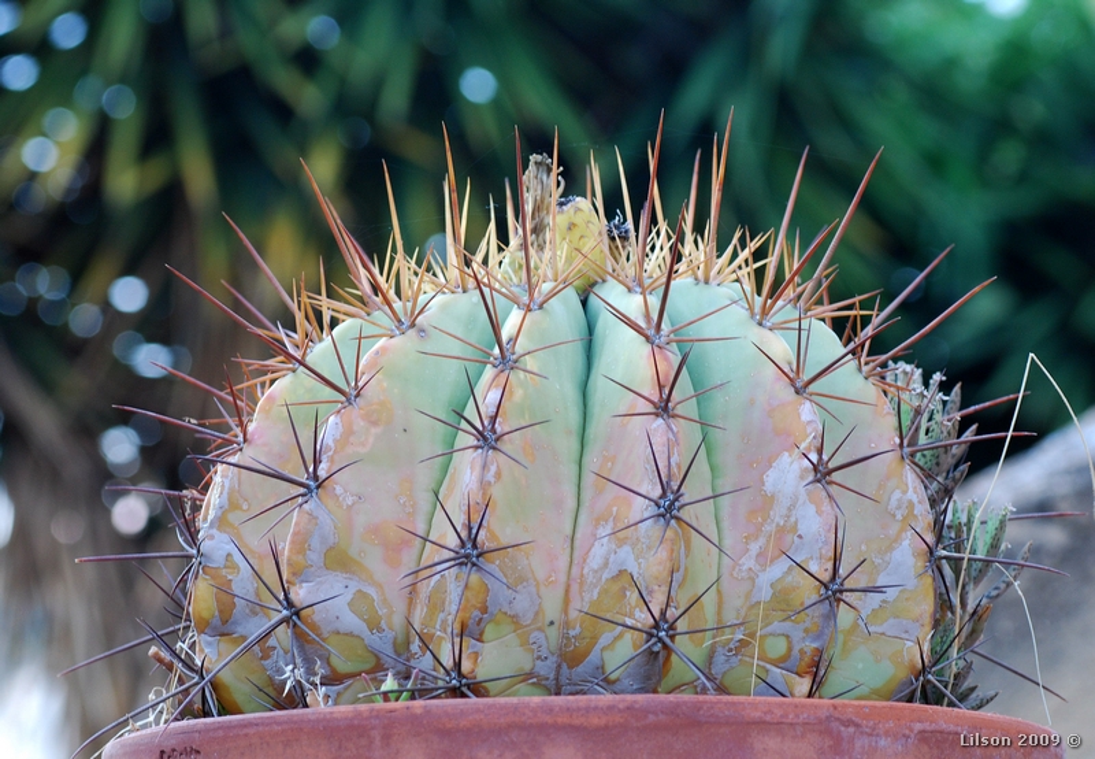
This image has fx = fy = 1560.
Is the terracotta pot at less than 20cm from the camera?
=> no
How far away does the cactus crown sit from the point where this was shot, in centimeters? No need to be exact. Digits only.
=> 46
Camera distance of the surface at (415, 465), in centimeters? No need to be exact. Digits only.
=> 46
Tell me how far into the scene the surface at (509, 513) sits, measured from the camera. Report lengths in centimeters. No need to be exact. Digits only.
=> 44
